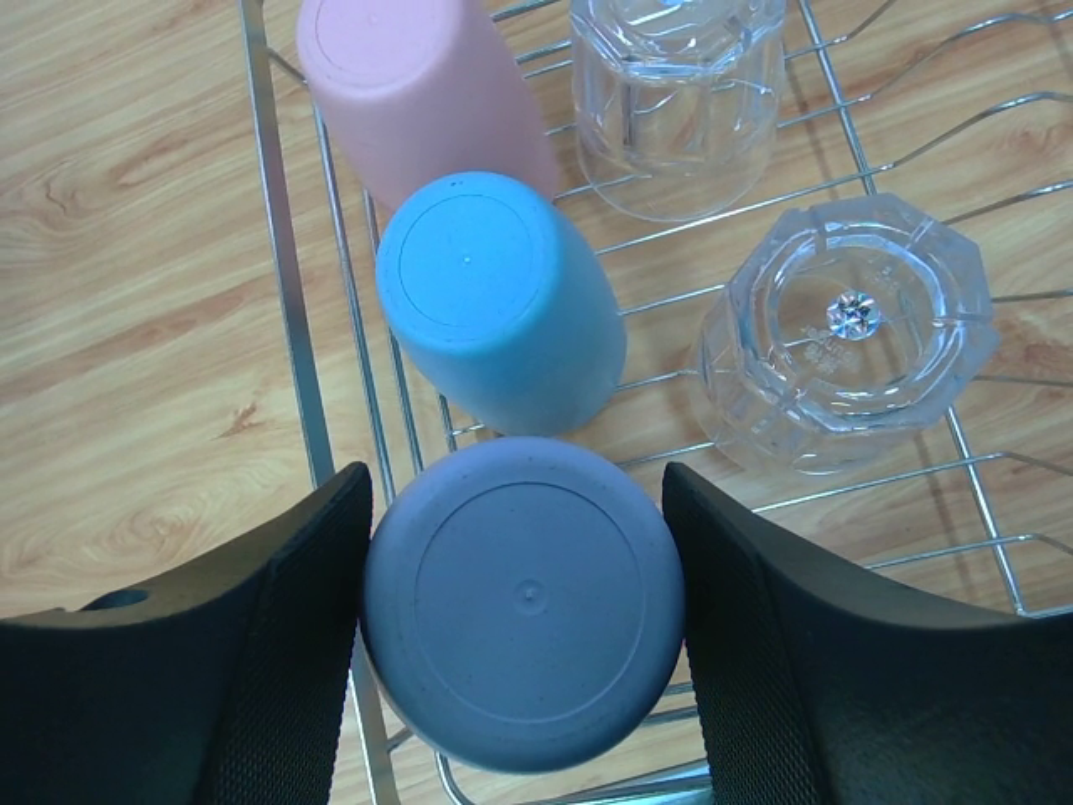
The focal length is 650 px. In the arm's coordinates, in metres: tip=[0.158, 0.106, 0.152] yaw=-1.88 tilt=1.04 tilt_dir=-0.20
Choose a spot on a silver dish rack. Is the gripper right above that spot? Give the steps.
Silver dish rack: at (993, 537)
Where the gripper would land: (524, 488)
Offset right in the image ≈ 0.160 m
Offset up in the image ≈ -0.016 m
Image right, in the arm's axes = (cos(yaw), sin(yaw)) = (cos(-1.88), sin(-1.88)) = (-0.304, -0.953)
Image up, in the arm's axes = (-sin(yaw), cos(yaw)) = (0.953, -0.304)
Move = offset right * image right + offset up * image up = 0.160 * (-0.304, -0.953) + (-0.016) * (0.953, -0.304) = (-0.064, -0.148) m
Target = tip + move = (0.158, 0.106) + (-0.064, -0.148) = (0.094, -0.042) m
Distance to move = sqrt((-0.064)^2 + (-0.148)^2) = 0.161 m
Lined up (within 0.02 m)? 0.161 >= 0.02, so no
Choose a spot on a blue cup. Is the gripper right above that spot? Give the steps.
Blue cup: at (497, 297)
Where the gripper would land: (524, 488)
Offset right in the image ≈ -0.008 m
Offset up in the image ≈ 0.049 m
Image right, in the arm's axes = (cos(yaw), sin(yaw)) = (cos(-1.88), sin(-1.88)) = (-0.304, -0.953)
Image up, in the arm's axes = (-sin(yaw), cos(yaw)) = (0.953, -0.304)
Move = offset right * image right + offset up * image up = -0.008 * (-0.304, -0.953) + 0.049 * (0.953, -0.304) = (0.049, -0.007) m
Target = tip + move = (0.158, 0.106) + (0.049, -0.007) = (0.207, 0.099) m
Distance to move = sqrt(0.049^2 + (-0.007)^2) = 0.049 m
Lined up (within 0.02 m)? 0.049 >= 0.02, so no
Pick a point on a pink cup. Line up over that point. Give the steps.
Pink cup: at (423, 96)
Where the gripper would land: (524, 488)
Offset right in the image ≈ -0.031 m
Offset up in the image ≈ 0.112 m
Image right, in the arm's axes = (cos(yaw), sin(yaw)) = (cos(-1.88), sin(-1.88)) = (-0.304, -0.953)
Image up, in the arm's axes = (-sin(yaw), cos(yaw)) = (0.953, -0.304)
Move = offset right * image right + offset up * image up = -0.031 * (-0.304, -0.953) + 0.112 * (0.953, -0.304) = (0.116, -0.005) m
Target = tip + move = (0.158, 0.106) + (0.116, -0.005) = (0.274, 0.101) m
Distance to move = sqrt(0.116^2 + (-0.005)^2) = 0.116 m
Lined up already (within 0.02 m)? 0.116 >= 0.02, so no
